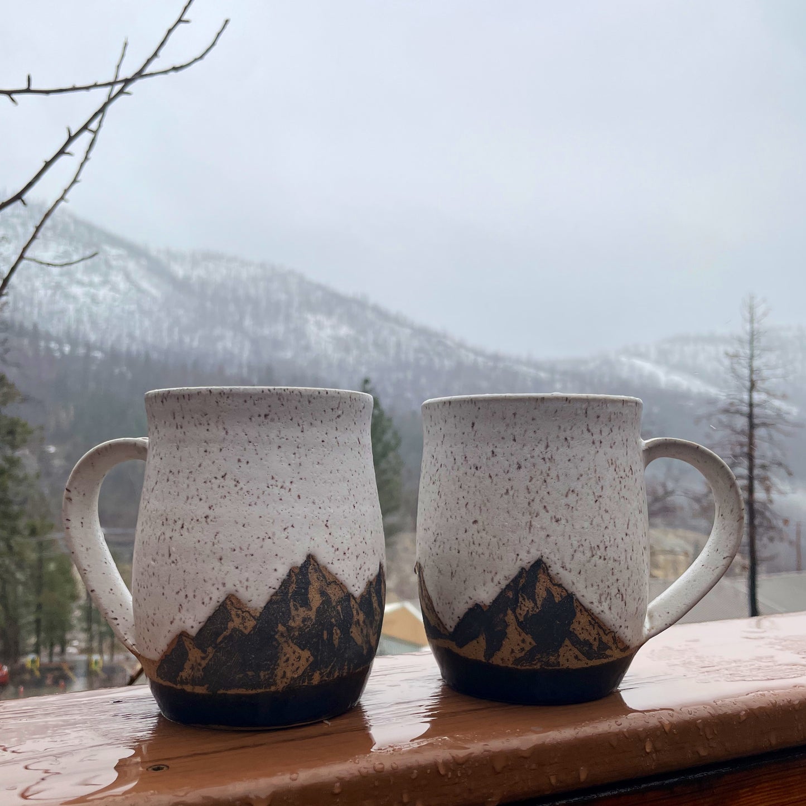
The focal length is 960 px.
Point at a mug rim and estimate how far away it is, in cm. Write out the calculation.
Pixel: (253, 391)
Edges: (148, 391), (371, 396)
Size in the image = sqrt((371 - 148)**2 + (396 - 391)**2) = 223 px
Actual size ~ 7.7 cm
Distance from the camera = focal length * actual size / size in the image = 960 * 7.7 / 223 = 33.1 cm
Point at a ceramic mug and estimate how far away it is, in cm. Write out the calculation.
Pixel: (242, 554)
Edges: (230, 389), (260, 725)
Size in the image = sqrt((260 - 230)**2 + (725 - 389)**2) = 337 px
Actual size ~ 11.7 cm
Distance from the camera = focal length * actual size / size in the image = 960 * 11.7 / 337 = 33.3 cm
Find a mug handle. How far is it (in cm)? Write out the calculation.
Pixel: (93, 537)
Edges: (93, 448), (132, 653)
Size in the image = sqrt((132 - 93)**2 + (653 - 448)**2) = 209 px
Actual size ~ 8.0 cm
Distance from the camera = focal length * actual size / size in the image = 960 * 8.0 / 209 = 36.7 cm
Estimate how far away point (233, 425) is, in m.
0.331
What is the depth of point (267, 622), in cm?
32.2
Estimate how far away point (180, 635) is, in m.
0.327
